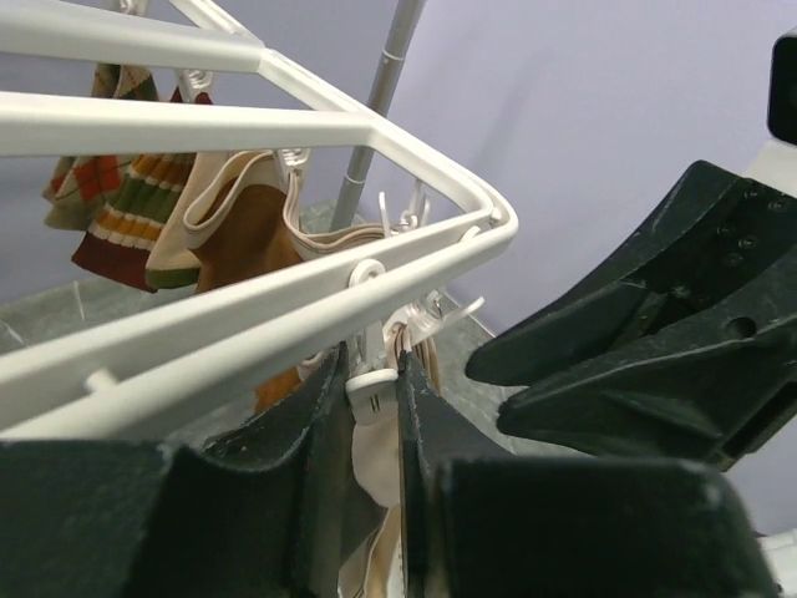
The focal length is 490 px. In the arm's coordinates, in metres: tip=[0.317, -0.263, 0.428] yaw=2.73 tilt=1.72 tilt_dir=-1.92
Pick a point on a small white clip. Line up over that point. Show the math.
Small white clip: at (371, 384)
Where the gripper would land: (377, 360)
Error right in the image ≈ -0.003 m
Error up in the image ≈ -0.016 m
Image right, in the arm's axes = (cos(yaw), sin(yaw)) = (cos(2.73), sin(2.73)) = (-0.916, 0.400)
Image up, in the arm's axes = (-sin(yaw), cos(yaw)) = (-0.400, -0.916)
Move = error right * image right + error up * image up = -0.003 * (-0.916, 0.400) + (-0.016) * (-0.400, -0.916) = (0.009, 0.013) m
Target = tip + move = (0.317, -0.263) + (0.009, 0.013) = (0.326, -0.250) m
Distance to move = sqrt(0.009^2 + 0.013^2) = 0.016 m
Lined up to begin with (within 0.02 m)? 0.016 < 0.02, so yes
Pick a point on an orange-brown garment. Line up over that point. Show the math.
Orange-brown garment: at (243, 243)
Where the gripper would land: (377, 360)
Error right in the image ≈ -0.064 m
Error up in the image ≈ 0.150 m
Image right, in the arm's axes = (cos(yaw), sin(yaw)) = (cos(2.73), sin(2.73)) = (-0.916, 0.400)
Image up, in the arm's axes = (-sin(yaw), cos(yaw)) = (-0.400, -0.916)
Move = error right * image right + error up * image up = -0.064 * (-0.916, 0.400) + 0.150 * (-0.400, -0.916) = (-0.001, -0.163) m
Target = tip + move = (0.317, -0.263) + (-0.001, -0.163) = (0.316, -0.426) m
Distance to move = sqrt((-0.001)^2 + (-0.163)^2) = 0.163 m
Lined up to begin with (within 0.02 m)? 0.163 >= 0.02, so no
